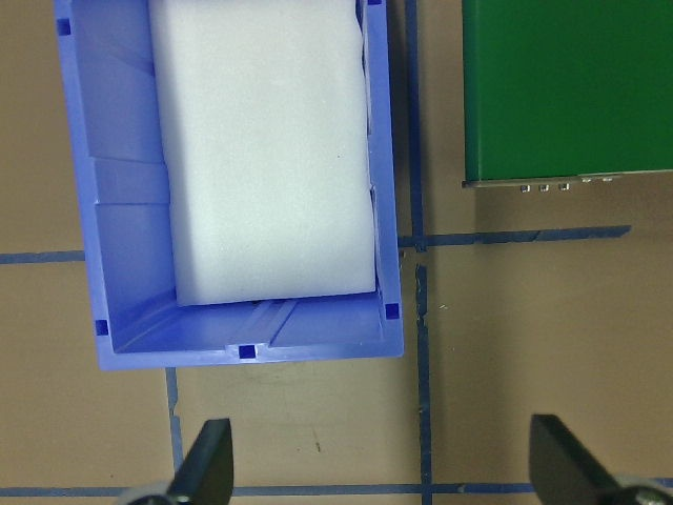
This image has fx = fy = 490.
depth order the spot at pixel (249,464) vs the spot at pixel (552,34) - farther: The spot at pixel (249,464).
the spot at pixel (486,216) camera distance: 0.429 metres.
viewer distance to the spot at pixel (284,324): 0.358 metres.
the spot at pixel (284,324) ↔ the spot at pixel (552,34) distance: 0.282 metres.
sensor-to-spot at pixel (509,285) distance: 0.435 metres.
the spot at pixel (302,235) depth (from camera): 0.408 metres.
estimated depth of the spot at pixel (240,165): 0.405 metres.
